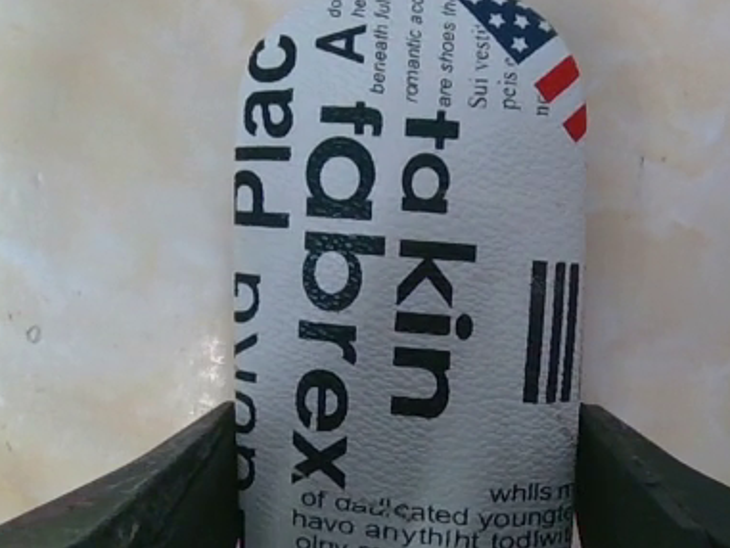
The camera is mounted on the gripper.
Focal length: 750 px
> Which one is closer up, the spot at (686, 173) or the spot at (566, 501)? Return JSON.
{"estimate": "spot at (566, 501)"}
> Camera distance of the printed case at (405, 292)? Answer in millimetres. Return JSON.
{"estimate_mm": 118}
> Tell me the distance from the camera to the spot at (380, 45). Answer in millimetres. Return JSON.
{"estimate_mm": 120}
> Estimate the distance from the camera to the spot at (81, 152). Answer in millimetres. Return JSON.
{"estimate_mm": 156}
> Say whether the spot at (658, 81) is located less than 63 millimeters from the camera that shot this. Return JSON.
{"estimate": false}
